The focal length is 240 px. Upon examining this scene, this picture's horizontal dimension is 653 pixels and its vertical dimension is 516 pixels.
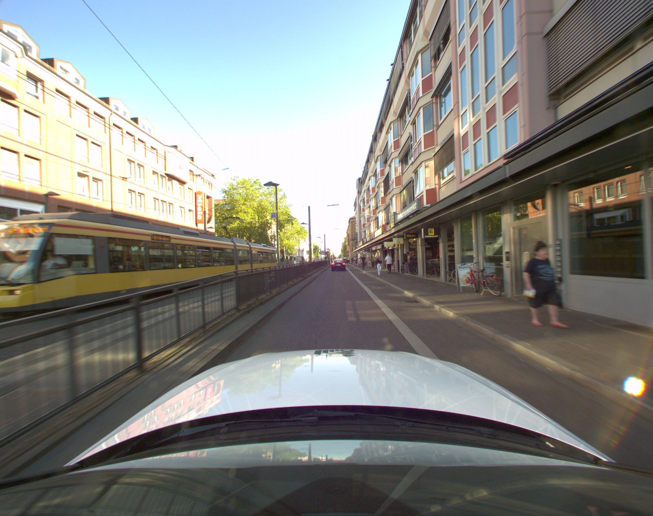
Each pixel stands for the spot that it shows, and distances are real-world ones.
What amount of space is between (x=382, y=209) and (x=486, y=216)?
16.5 meters

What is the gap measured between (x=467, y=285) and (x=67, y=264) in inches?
551

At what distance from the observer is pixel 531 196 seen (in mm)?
6810

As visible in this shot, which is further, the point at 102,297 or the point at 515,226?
the point at 102,297

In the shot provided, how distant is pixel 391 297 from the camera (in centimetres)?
957

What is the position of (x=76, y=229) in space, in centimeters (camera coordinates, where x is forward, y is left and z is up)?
(777, 811, 86)

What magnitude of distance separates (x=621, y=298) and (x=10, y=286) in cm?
1484

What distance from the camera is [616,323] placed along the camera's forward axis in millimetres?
4584

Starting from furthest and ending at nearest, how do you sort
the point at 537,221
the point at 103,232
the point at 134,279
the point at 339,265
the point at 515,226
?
the point at 339,265 > the point at 134,279 > the point at 103,232 > the point at 515,226 > the point at 537,221

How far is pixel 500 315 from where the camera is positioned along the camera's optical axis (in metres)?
5.88

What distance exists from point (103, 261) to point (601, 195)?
14729mm

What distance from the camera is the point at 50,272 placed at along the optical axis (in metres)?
7.46

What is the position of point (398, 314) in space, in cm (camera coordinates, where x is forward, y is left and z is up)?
(664, -184, -156)

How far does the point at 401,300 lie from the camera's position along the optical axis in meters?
9.09

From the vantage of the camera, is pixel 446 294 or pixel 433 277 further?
pixel 433 277

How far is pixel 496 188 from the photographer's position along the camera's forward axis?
6.61m

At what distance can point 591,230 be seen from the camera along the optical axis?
5.73 meters

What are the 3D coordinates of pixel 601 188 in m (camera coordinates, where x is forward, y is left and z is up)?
(5.82, -6.44, 1.60)

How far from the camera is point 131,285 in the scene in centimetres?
951

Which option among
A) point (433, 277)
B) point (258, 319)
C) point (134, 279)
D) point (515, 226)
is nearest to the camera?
point (258, 319)

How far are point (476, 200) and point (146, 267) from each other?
1278 centimetres

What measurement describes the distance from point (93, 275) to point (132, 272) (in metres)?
1.42

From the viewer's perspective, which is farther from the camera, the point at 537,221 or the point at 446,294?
the point at 446,294
